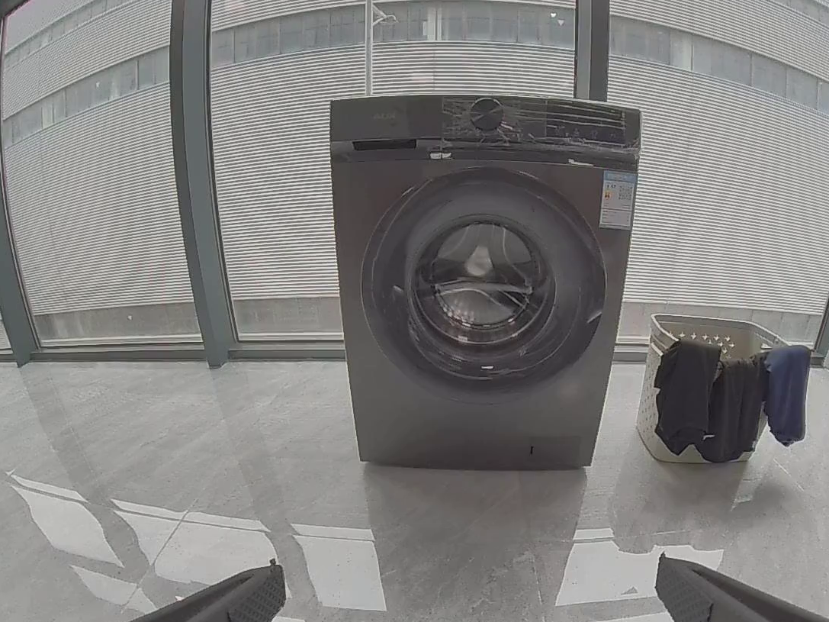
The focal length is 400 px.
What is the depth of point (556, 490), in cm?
92.0
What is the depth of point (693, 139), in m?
1.295
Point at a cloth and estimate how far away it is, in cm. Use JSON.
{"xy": [785, 365], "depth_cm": 80.5}
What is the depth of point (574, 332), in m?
0.809
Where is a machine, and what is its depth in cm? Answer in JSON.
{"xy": [485, 218], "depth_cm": 71.6}
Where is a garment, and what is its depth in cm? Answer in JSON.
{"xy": [739, 389], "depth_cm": 83.5}
